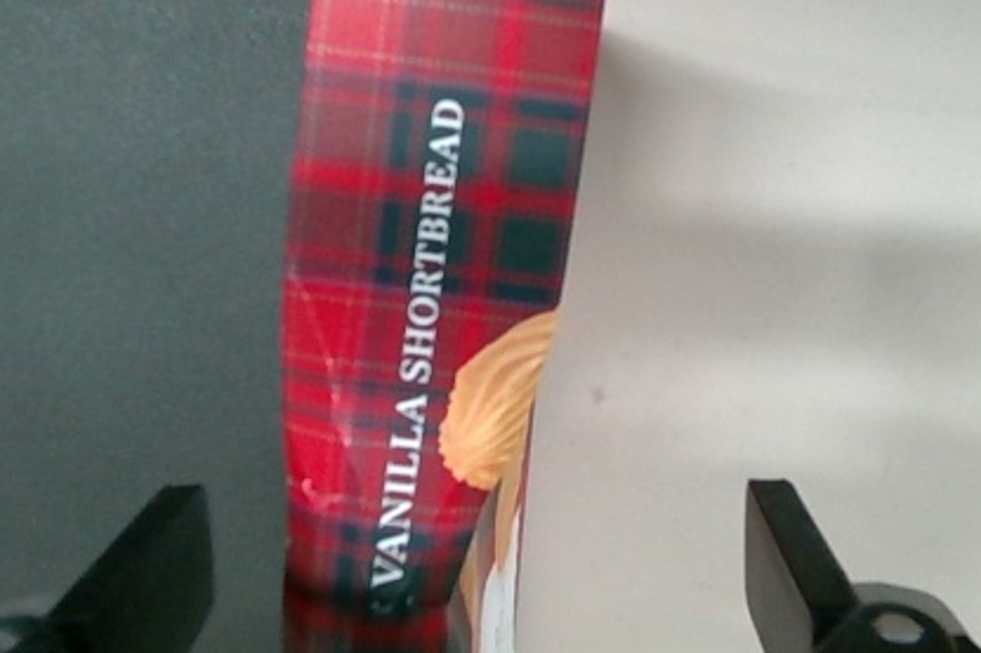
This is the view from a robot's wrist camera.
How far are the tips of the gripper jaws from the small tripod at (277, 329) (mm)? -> I can't see the small tripod here.
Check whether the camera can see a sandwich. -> no
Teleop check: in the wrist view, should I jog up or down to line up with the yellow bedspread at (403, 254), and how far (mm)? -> I can't answer that: there isn't a yellow bedspread in the photo.
